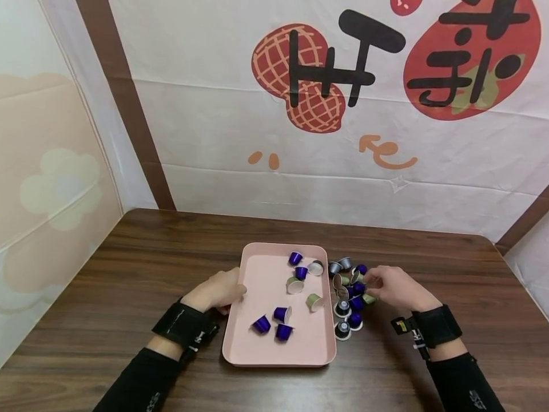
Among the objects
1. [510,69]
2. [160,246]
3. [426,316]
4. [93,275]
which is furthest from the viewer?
[160,246]

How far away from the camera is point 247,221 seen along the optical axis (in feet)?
2.47

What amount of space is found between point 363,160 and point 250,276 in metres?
0.39

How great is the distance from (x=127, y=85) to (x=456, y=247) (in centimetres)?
86.0

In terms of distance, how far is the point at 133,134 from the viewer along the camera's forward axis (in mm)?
600

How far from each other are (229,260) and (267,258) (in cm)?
9.0

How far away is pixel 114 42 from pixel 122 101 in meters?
0.11

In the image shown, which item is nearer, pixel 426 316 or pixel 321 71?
pixel 426 316

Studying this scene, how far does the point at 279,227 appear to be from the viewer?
0.75 meters

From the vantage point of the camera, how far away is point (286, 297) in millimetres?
564

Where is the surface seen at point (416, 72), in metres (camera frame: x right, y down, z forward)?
(0.258, -0.269, 0.471)

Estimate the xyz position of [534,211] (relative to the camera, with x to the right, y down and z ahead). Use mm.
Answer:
(683, 18, 645)

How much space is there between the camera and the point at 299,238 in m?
0.69

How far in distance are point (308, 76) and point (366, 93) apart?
11.7cm

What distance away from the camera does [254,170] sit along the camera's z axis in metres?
0.64

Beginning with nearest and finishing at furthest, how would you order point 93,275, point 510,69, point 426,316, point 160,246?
point 426,316
point 510,69
point 93,275
point 160,246

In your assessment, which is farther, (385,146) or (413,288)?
(385,146)

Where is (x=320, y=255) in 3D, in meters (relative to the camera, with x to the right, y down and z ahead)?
(0.105, 0.126, 0.617)

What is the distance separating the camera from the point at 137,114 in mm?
566

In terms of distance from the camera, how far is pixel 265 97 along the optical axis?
513 millimetres

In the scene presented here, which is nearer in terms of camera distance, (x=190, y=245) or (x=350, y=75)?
(x=350, y=75)

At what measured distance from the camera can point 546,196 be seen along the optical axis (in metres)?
0.61

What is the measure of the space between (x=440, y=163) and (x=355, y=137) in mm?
222
